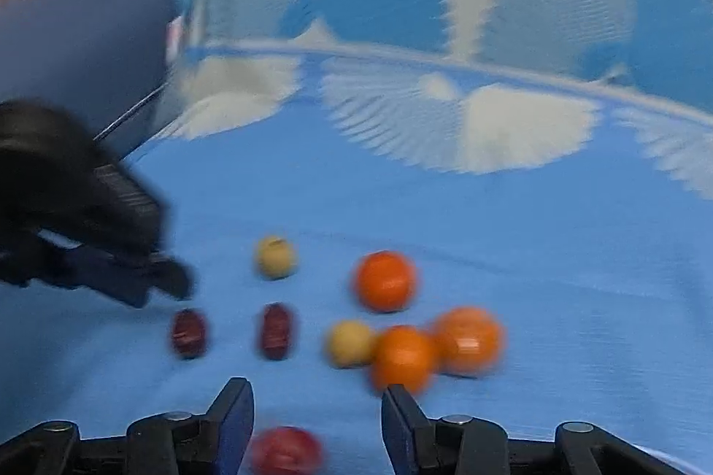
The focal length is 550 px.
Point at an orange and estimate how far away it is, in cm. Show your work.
Location: (385, 275)
Endpoints: (354, 273), (415, 289)
Span in the image = √((415 − 354)² + (289 − 273)²) = 63 px
Actual span ≈ 3.7 cm
Depth = focal length × actual span / span in the image = 550 × 3.7 / 63 = 32.3 cm
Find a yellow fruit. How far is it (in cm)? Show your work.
Location: (349, 341)
Endpoints: (347, 367), (354, 320)
Span in the image = √((354 − 347)² + (367 − 320)²) = 48 px
Actual span ≈ 2.6 cm
Depth = focal length × actual span / span in the image = 550 × 2.6 / 48 = 29.8 cm
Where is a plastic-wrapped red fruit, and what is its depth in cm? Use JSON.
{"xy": [284, 457], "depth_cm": 23.6}
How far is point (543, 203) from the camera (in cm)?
37.9
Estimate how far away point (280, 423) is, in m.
0.272
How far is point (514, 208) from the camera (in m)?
0.378
